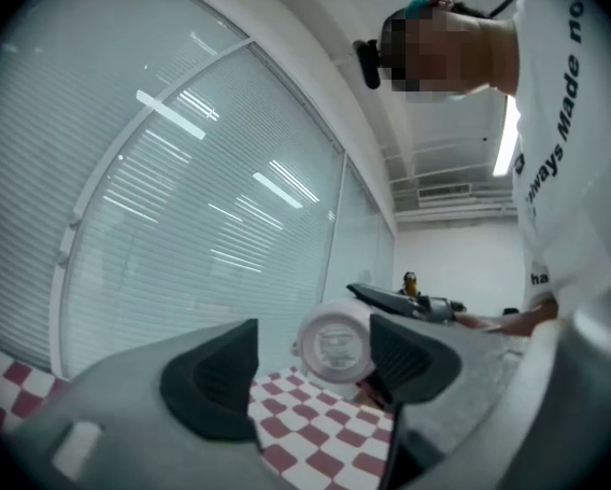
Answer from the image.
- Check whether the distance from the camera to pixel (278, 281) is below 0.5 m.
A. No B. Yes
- A.
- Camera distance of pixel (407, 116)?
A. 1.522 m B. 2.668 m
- A.
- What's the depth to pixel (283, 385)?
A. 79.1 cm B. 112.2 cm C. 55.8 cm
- C.
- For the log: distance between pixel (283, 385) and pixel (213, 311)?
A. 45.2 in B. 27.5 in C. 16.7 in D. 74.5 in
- C.
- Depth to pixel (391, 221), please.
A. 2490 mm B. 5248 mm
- A.
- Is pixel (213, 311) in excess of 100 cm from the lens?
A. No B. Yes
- A.
